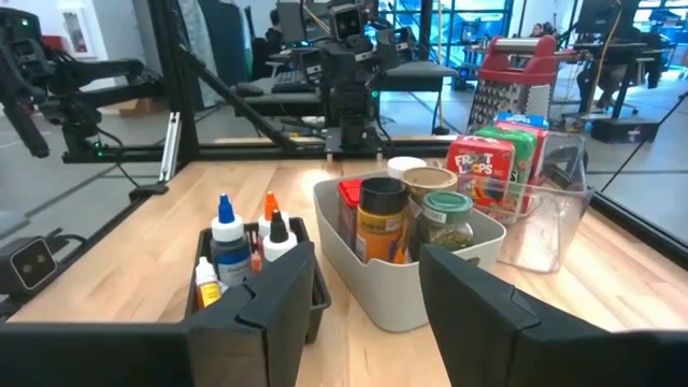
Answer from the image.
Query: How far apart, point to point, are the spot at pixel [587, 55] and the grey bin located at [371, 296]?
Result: 4.794 m
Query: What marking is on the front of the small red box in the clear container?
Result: It has white lettering that reads "Froot Loops".
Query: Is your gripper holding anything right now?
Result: No, your gripper's fingers are open with nothing between them.
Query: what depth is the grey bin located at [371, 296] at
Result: 0.315 m
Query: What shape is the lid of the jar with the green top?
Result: Round and flat
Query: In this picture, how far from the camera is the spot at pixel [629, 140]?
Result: 3.634 m
